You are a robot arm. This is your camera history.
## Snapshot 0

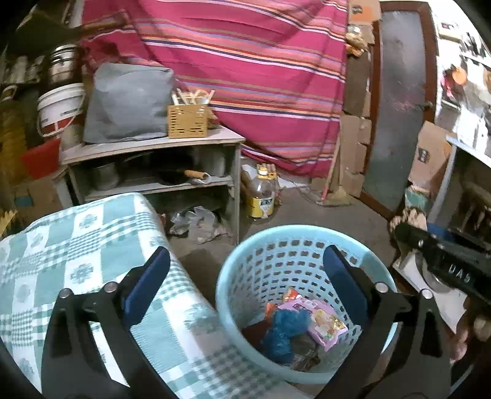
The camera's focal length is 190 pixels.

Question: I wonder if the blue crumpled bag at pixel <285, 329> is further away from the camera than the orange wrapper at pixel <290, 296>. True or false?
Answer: False.

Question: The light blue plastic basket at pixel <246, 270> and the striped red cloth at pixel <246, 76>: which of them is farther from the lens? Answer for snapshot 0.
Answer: The farther one is the striped red cloth.

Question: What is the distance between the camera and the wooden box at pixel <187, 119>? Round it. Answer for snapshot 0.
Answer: Looks like 26 in.

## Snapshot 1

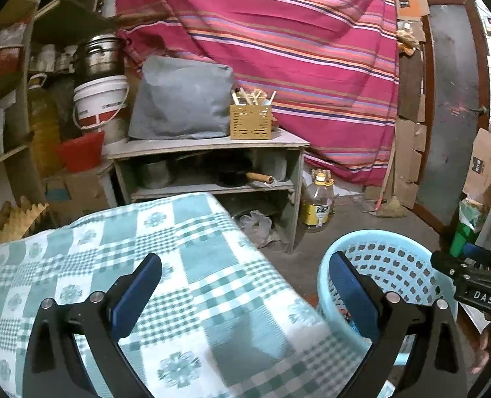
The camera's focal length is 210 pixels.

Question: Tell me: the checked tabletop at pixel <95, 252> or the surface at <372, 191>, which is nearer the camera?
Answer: The checked tabletop at pixel <95, 252> is closer.

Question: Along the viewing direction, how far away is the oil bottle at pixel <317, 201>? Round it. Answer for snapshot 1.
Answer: Depth: 43 in.

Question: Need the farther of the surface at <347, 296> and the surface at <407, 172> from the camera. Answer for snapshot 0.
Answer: I'd go with the surface at <407, 172>.

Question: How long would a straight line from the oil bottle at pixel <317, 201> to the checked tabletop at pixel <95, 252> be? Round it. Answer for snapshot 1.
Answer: ~41 in

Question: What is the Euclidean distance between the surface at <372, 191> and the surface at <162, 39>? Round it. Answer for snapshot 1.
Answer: I get 70 in.

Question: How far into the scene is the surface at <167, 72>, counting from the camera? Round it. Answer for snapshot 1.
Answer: 26 in.

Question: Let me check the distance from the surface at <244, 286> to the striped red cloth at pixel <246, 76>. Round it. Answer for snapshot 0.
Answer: That's roughly 41 in.

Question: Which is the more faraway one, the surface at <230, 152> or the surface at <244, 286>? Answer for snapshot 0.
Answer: The surface at <230, 152> is farther.

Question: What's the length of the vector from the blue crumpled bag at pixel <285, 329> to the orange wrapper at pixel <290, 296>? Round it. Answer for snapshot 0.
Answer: Estimated: 4 in.

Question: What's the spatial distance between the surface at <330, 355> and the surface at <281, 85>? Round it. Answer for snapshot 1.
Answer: Somewhere around 43 in.

